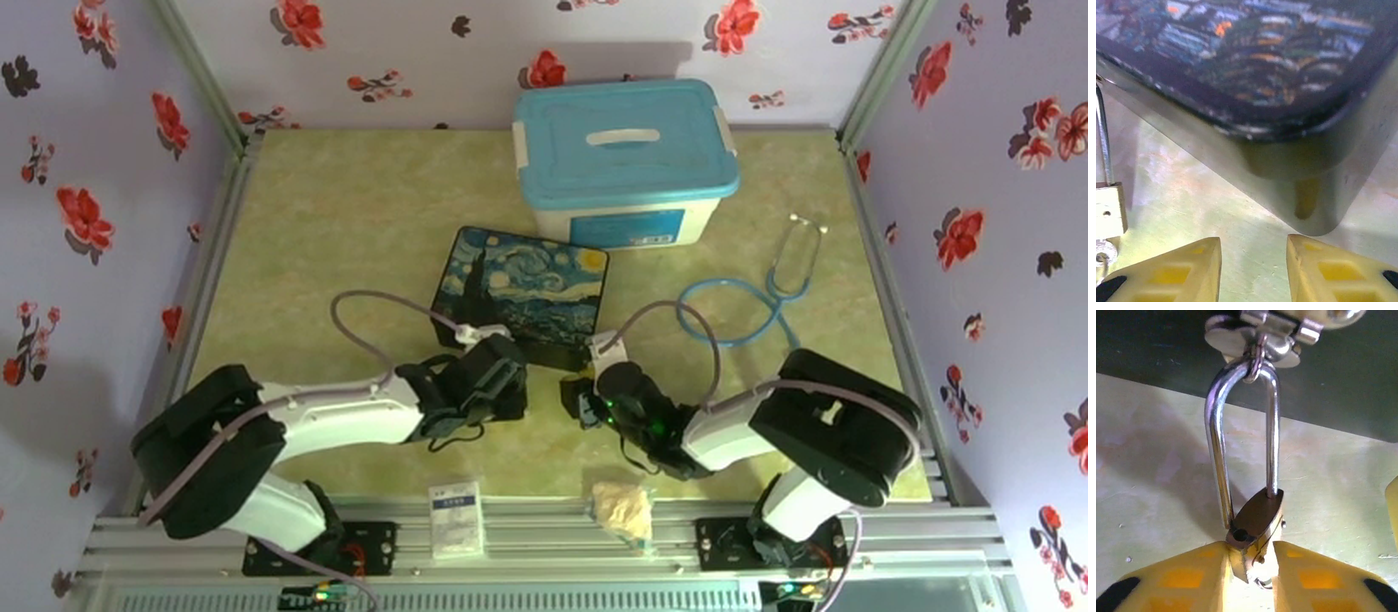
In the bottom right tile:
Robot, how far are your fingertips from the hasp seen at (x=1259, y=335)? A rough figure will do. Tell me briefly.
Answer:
The separation between the fingertips and the hasp seen at (x=1259, y=335) measures 7 centimeters.
